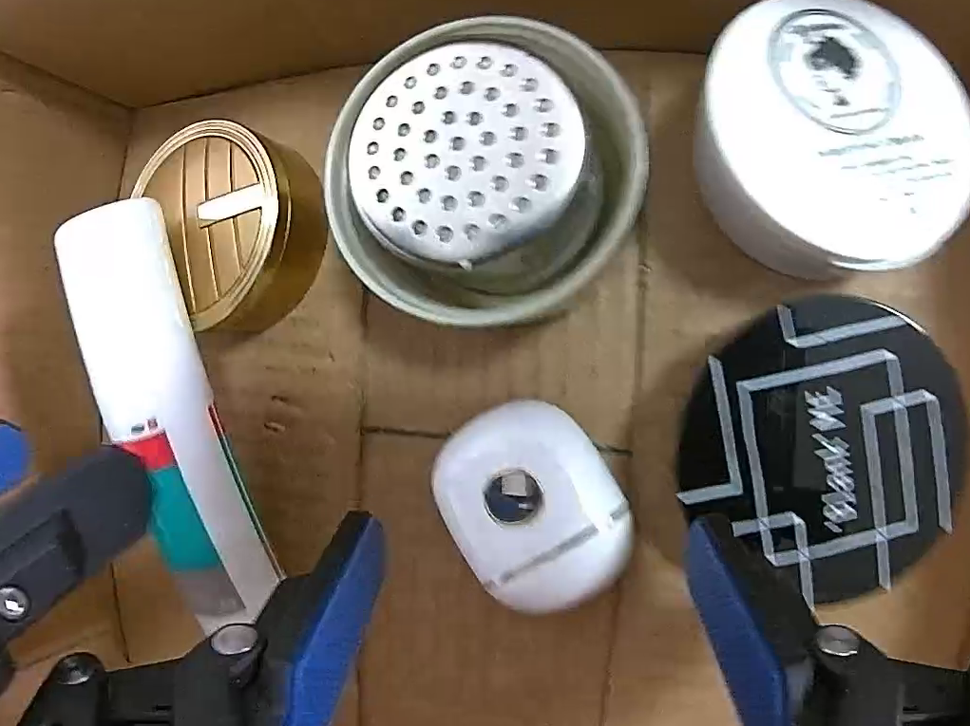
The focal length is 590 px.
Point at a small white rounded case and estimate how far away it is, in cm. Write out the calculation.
Pixel: (533, 530)
Edges: (479, 414), (586, 600)
Size in the image = sqrt((586 - 479)**2 + (600 - 414)**2) = 215 px
Real size ~ 5.3 cm
Distance = focal length * real size / size in the image = 590 * 5.3 / 215 = 14.5 cm
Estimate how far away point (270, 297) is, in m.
0.152
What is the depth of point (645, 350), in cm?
15.0
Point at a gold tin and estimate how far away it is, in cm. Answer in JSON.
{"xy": [224, 222], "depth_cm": 13.8}
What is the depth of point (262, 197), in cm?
13.7
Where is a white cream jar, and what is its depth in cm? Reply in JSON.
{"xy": [837, 132], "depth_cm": 10.0}
